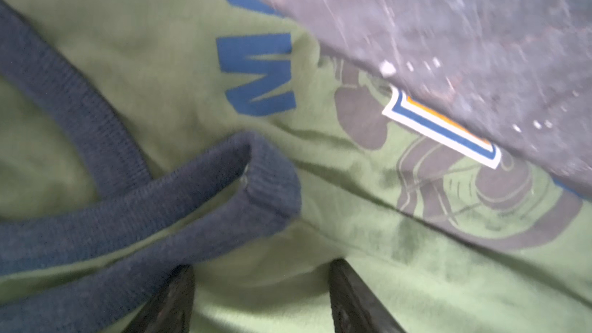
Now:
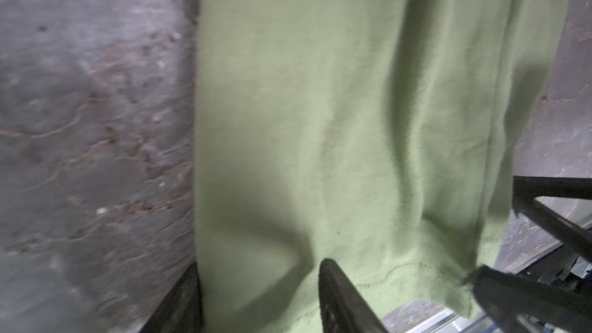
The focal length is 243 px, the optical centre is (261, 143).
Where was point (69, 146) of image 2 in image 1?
out of view
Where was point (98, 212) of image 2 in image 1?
out of view
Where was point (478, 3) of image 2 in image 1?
out of view
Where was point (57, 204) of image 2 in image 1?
out of view
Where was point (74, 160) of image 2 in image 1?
out of view
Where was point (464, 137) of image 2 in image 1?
out of view
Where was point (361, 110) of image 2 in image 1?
out of view
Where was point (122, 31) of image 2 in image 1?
out of view
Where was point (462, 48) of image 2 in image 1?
out of view
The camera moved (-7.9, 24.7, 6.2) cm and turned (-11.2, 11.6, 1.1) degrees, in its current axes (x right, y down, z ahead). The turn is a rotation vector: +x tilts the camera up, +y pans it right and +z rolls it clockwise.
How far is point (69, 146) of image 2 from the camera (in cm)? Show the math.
Match in image 1: out of view, so can't triangulate
Depth ~ 7.0 cm
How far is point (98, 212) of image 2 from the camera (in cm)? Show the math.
Match in image 1: out of view, so can't triangulate
Depth ~ 7.7 cm
